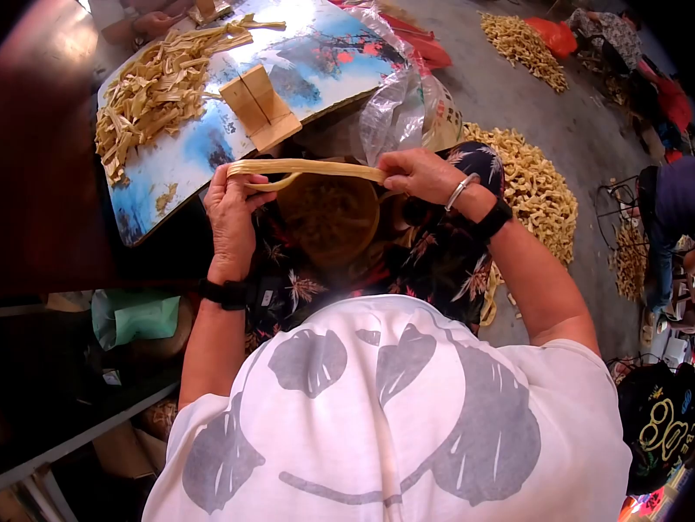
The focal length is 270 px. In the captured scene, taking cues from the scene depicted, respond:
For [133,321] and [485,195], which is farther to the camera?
[133,321]

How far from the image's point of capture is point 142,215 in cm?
34.7

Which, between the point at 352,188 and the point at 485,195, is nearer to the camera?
the point at 485,195

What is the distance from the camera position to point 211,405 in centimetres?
22.0

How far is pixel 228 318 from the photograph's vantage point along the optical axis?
0.29 m

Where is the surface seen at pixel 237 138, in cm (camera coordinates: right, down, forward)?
(-16.5, -19.3, 35.8)

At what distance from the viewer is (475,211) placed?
0.924 ft

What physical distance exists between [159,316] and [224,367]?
481 mm

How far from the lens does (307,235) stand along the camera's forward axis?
677 mm

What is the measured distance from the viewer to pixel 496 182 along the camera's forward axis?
1.277ft

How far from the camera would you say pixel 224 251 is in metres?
0.29

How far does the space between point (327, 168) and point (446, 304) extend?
11.03 inches

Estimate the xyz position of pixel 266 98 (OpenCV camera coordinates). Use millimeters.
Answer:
(-121, -260, 352)

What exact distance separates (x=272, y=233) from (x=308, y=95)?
260mm

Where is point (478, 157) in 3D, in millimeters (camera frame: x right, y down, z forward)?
(221, -177, 390)

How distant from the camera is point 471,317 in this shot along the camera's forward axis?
41.7cm

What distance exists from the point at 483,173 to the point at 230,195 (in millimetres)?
383

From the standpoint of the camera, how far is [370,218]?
0.61 metres

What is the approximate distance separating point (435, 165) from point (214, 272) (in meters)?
0.29

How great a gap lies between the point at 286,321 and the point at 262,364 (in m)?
0.20
